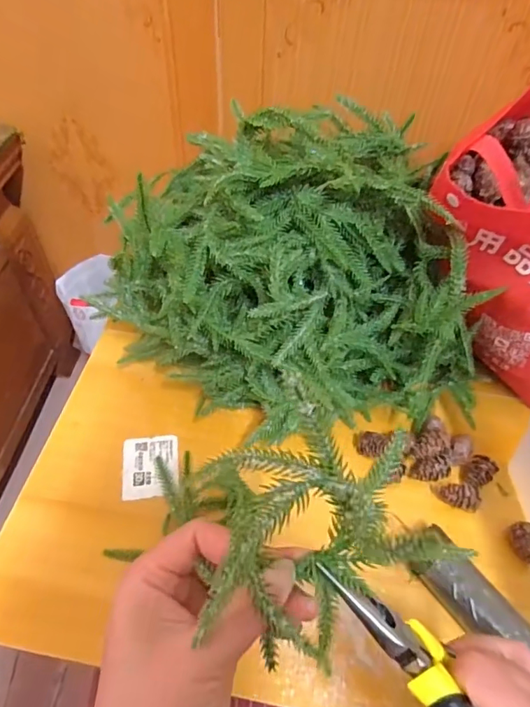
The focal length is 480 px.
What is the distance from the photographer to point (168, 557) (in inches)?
8.43

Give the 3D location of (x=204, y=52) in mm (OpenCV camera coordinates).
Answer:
(-76, -376, 606)

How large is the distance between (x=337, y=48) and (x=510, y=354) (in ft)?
1.363

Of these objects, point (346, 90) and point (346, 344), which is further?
point (346, 90)

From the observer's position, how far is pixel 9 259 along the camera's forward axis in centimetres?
81.1

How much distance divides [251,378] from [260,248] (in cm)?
11.5

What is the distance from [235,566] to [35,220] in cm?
85.3

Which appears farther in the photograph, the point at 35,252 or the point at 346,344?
the point at 35,252

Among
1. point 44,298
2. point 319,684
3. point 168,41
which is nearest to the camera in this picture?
point 319,684

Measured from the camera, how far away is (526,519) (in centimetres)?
42.2

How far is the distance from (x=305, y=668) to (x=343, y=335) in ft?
0.827

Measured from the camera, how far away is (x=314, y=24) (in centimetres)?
56.5

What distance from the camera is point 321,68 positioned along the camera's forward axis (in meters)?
0.599

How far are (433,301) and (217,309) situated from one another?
0.183 m

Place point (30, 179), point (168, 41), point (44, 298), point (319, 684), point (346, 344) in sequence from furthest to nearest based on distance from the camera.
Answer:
point (44, 298) > point (30, 179) > point (168, 41) > point (346, 344) > point (319, 684)

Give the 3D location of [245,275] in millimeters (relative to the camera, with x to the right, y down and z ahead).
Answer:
(-16, -64, 398)

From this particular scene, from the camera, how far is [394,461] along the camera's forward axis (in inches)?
17.36

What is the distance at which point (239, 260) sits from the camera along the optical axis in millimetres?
390

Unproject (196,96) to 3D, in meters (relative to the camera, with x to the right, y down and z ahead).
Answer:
(-0.092, -0.341, 0.646)

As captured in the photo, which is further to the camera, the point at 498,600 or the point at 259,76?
the point at 259,76

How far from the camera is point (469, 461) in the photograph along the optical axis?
44.2 centimetres

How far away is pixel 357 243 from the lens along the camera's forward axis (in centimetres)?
40.1

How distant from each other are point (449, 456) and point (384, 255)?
7.59 inches
